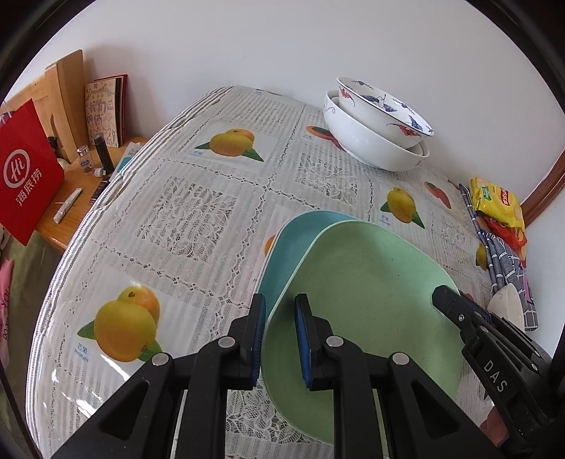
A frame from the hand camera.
<question>Less than 30 cm between the lens and the light green plate located at (367, 293)? True or false?</question>
<answer>True.</answer>
<question>Less than 8.8 cm between the lens and the teal plate located at (293, 247)? True or false?</question>
<answer>False.</answer>
<question>Less than 40 cm between the lens and pixel (209, 286)? True or false?</question>
<answer>True.</answer>
